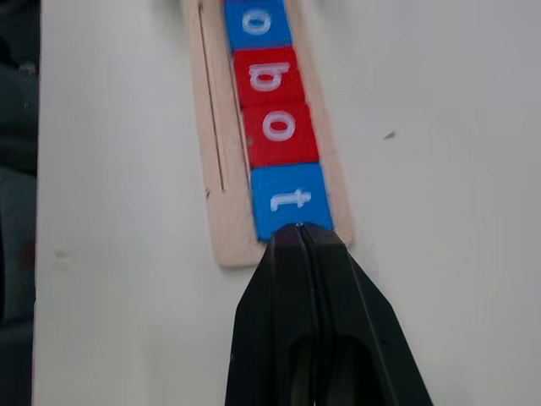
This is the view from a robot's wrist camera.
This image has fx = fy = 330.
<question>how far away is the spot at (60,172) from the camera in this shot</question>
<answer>15.2 cm.</answer>
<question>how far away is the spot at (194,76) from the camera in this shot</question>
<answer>15.6 cm.</answer>
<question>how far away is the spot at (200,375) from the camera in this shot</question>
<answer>13.1 cm.</answer>
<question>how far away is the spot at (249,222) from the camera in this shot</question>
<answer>13.7 cm.</answer>
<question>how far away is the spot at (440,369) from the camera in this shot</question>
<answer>13.3 cm.</answer>
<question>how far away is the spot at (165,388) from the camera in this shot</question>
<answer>12.9 cm.</answer>
